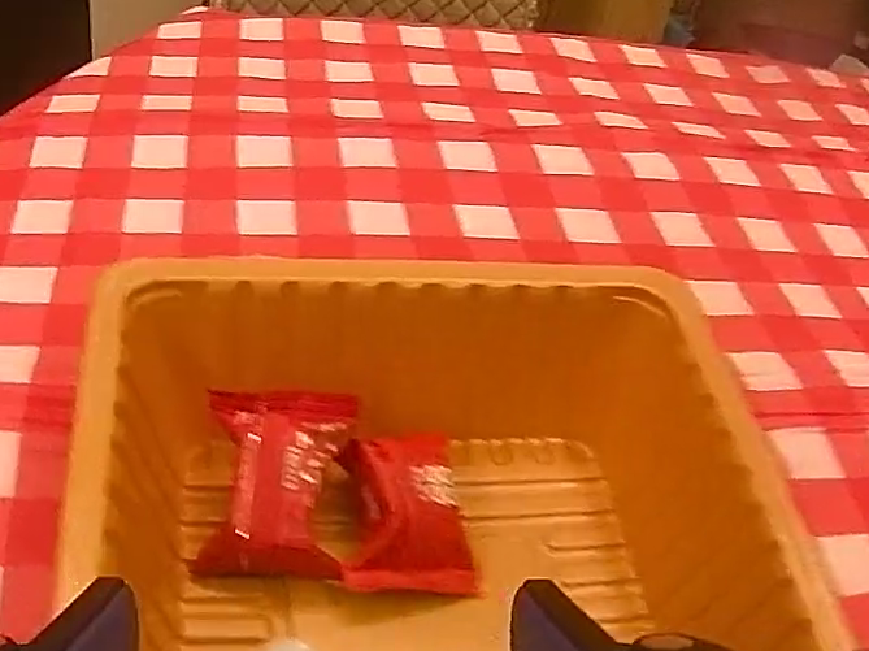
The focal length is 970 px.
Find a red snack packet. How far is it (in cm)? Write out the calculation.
Location: (285, 434)
Opposite edges: (266, 575), (284, 392)
Span in the image = √((284 − 266)² + (575 − 392)²) = 184 px
Real span ≈ 6.1 cm
Distance from the camera = focal length × real span / span in the image = 970 × 6.1 / 184 = 32.2 cm
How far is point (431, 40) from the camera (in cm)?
64.0
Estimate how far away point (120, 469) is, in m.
0.28
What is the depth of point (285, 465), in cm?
31.0
